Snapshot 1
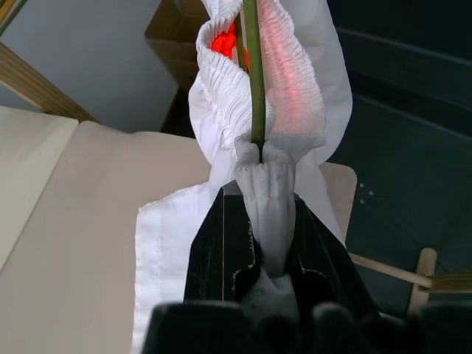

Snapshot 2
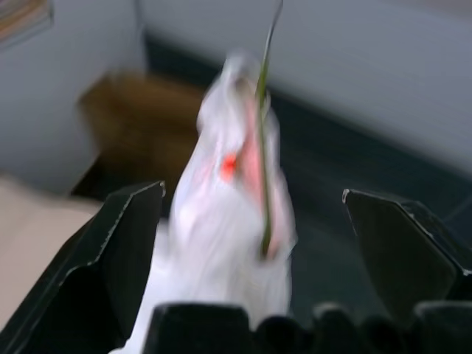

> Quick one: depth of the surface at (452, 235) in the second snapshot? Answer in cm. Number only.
6.6
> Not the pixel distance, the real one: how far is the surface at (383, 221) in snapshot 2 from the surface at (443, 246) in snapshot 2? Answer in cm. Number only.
2.0
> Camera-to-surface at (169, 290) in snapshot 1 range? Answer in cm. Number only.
31.5
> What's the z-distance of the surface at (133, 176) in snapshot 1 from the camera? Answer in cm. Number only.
39.5
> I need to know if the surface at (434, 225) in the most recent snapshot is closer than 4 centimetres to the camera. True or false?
False
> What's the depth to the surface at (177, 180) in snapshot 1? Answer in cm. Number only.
37.1
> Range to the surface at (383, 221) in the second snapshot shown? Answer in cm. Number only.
8.3
